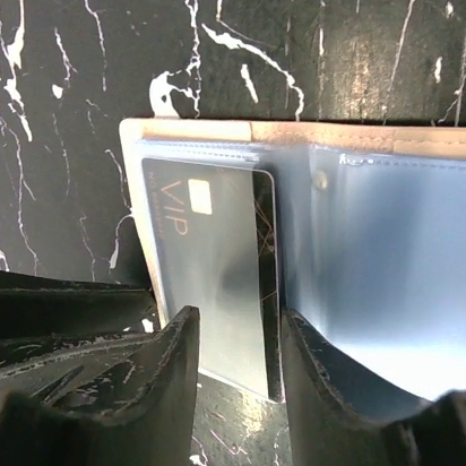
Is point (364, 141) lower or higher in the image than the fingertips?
Higher
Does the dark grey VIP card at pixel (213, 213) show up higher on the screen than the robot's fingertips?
Yes
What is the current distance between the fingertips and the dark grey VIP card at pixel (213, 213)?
About 1.5 inches
